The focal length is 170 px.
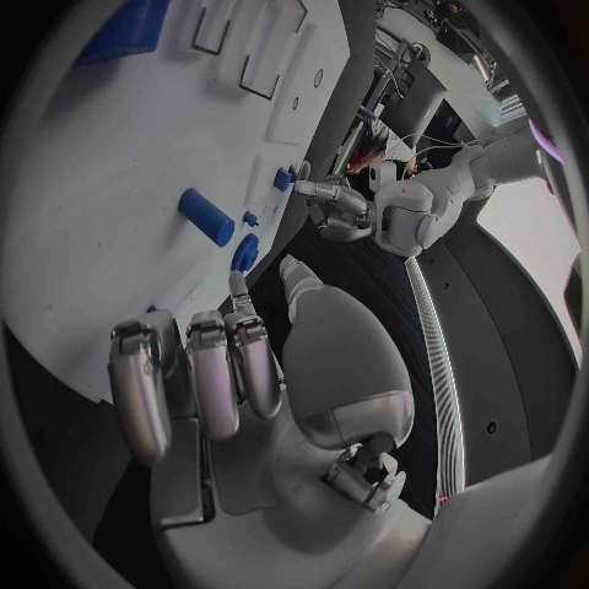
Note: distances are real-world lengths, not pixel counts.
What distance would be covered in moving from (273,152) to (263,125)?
1.70 inches

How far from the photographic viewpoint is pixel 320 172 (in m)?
0.490

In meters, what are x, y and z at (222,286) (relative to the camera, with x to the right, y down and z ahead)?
(-0.110, -0.009, 0.251)

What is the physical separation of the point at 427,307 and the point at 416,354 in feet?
2.579

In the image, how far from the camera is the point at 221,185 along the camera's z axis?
0.129 m

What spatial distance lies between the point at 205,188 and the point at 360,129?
67.46 inches

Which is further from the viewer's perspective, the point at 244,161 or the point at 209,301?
the point at 209,301

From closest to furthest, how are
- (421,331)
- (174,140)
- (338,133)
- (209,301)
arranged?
(174,140) → (209,301) → (338,133) → (421,331)

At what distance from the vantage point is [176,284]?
4.86 inches

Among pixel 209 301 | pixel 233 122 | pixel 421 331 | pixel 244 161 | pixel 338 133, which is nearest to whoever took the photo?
pixel 233 122

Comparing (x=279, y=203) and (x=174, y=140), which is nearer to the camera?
(x=174, y=140)

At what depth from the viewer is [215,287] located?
0.224 m

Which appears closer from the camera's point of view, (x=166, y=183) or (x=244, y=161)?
(x=166, y=183)

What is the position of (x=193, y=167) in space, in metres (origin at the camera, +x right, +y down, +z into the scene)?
(-0.064, -0.066, 0.084)

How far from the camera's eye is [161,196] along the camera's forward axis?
0.070 metres

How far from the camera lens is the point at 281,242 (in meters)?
0.516

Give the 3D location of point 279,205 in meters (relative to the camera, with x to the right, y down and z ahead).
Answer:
(-0.023, -0.136, 0.299)

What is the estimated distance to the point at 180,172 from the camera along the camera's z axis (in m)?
0.076

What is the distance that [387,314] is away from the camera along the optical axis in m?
1.333

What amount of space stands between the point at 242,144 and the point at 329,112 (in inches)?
10.33

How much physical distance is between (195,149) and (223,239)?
55 millimetres

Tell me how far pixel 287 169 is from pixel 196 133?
0.178 meters

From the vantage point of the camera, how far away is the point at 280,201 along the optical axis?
29.4 centimetres
